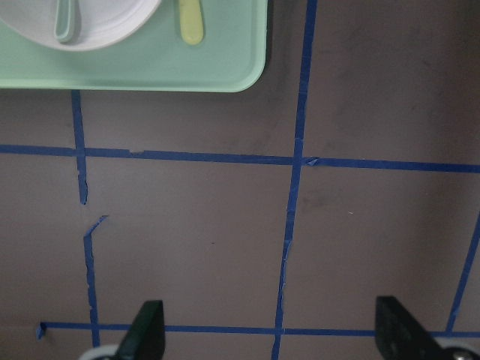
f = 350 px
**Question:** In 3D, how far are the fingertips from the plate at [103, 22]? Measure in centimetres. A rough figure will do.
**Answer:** 32

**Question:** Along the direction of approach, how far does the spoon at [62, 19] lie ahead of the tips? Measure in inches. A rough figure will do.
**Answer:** 8

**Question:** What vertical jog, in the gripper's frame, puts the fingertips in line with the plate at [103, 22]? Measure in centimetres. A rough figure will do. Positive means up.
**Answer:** 19

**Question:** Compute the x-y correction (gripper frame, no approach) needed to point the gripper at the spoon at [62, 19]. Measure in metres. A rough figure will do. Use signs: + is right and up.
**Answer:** -0.19, 0.20

